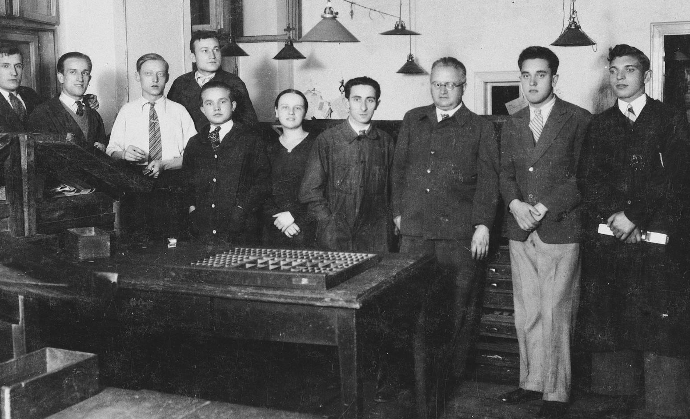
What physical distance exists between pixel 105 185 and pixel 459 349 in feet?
6.49

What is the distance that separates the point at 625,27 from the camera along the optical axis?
27.4ft

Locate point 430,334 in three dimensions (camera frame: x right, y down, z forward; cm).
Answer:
(43, 64, 377)

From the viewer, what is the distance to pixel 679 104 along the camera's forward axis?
849 cm

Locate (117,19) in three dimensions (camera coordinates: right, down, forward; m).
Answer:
(-1.77, -1.48, 5.74)

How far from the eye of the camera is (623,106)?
3.44 meters

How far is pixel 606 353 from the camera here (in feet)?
12.6

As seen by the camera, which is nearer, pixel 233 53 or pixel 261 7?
pixel 233 53

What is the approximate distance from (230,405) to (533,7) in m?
7.98

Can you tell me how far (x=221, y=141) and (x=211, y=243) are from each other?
2.13 ft

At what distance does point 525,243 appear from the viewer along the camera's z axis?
3650 mm

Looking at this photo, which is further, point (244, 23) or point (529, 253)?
point (244, 23)

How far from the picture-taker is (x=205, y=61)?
4.82 meters

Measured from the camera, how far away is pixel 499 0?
889cm

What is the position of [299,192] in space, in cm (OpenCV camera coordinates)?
(-24, -9, 397)

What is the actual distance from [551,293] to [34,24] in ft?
13.9

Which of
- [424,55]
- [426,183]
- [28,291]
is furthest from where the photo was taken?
[424,55]

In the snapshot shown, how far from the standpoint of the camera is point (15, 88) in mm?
4279

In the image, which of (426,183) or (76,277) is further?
(426,183)

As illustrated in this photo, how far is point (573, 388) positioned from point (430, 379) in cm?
95

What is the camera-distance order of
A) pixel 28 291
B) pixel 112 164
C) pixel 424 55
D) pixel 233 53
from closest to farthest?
1. pixel 28 291
2. pixel 112 164
3. pixel 233 53
4. pixel 424 55

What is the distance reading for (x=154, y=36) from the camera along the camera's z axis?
622 cm

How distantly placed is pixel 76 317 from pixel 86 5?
11.6 ft
